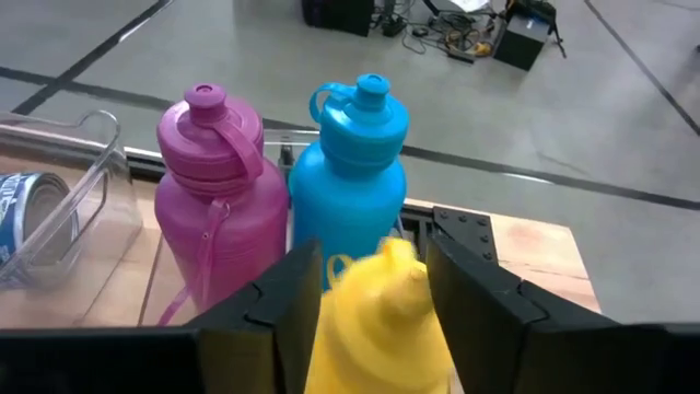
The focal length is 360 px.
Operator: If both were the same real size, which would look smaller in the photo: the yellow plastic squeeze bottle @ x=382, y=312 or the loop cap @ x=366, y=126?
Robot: The loop cap
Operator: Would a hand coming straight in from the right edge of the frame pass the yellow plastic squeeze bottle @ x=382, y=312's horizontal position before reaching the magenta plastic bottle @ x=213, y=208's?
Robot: Yes
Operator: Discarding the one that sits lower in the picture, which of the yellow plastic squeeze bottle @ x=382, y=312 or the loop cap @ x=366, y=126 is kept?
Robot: The loop cap
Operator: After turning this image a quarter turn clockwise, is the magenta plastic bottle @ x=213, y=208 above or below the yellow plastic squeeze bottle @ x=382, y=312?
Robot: Above
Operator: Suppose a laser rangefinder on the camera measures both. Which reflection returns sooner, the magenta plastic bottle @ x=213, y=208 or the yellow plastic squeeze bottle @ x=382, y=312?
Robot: The yellow plastic squeeze bottle
